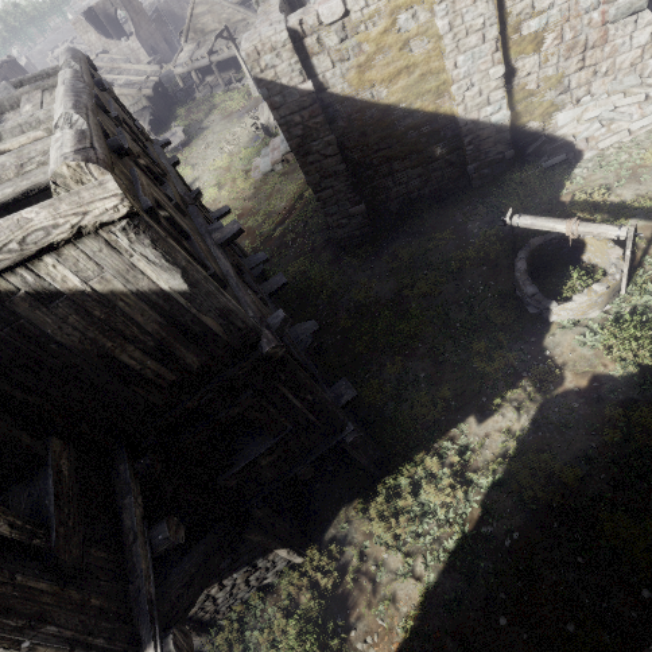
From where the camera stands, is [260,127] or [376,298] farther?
[260,127]

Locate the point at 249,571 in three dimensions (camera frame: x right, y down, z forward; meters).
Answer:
(-1.45, 4.52, 8.40)

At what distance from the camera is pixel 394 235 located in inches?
587

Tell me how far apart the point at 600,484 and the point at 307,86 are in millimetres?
10711

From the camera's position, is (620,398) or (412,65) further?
(412,65)

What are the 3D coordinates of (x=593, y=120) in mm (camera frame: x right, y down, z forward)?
(7355, -5727, 11858)

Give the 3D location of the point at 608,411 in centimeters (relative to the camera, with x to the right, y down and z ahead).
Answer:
(477, 140, 777)

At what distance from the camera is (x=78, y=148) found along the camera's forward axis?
3859 mm

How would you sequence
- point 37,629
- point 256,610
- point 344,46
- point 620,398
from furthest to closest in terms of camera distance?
point 344,46
point 256,610
point 620,398
point 37,629

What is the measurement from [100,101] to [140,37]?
2058 inches

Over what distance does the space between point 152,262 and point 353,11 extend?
931 cm

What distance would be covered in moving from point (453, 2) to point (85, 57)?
28.6 feet

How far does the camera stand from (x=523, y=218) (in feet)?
29.1

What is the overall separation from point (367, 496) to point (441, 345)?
3.99m

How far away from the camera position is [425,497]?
863 cm

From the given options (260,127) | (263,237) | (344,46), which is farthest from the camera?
(260,127)

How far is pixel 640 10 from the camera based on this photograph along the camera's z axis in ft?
34.2

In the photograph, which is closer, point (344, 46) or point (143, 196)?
point (143, 196)

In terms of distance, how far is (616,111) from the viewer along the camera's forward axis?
11.6m

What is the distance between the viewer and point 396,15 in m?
10.0

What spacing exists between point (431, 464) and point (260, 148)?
68.5ft

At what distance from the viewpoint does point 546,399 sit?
340 inches

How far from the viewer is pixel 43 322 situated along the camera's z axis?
13.7 feet
